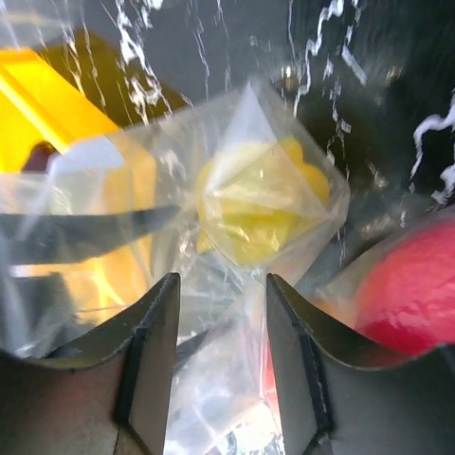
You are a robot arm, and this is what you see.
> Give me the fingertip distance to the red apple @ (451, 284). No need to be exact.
It measures 8 centimeters.
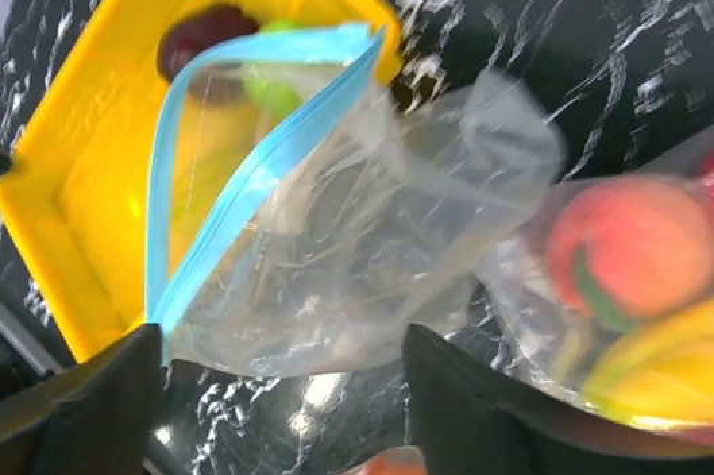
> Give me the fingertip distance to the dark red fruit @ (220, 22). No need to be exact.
It measures 32 centimeters.
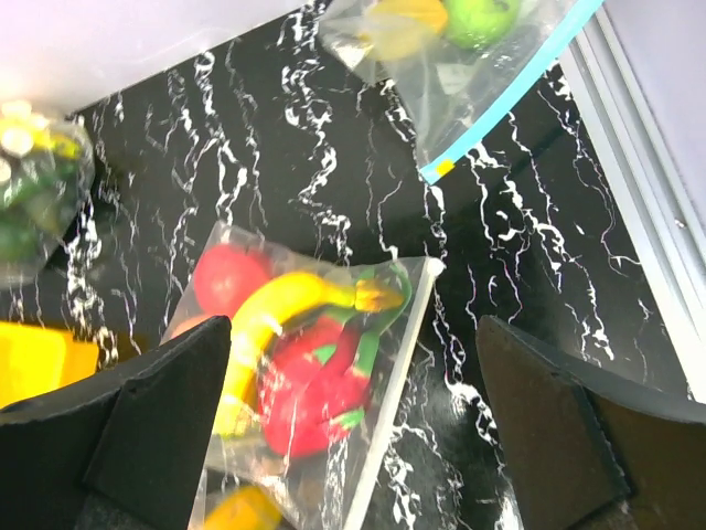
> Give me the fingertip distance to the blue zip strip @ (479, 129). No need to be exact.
It measures 25 centimeters.
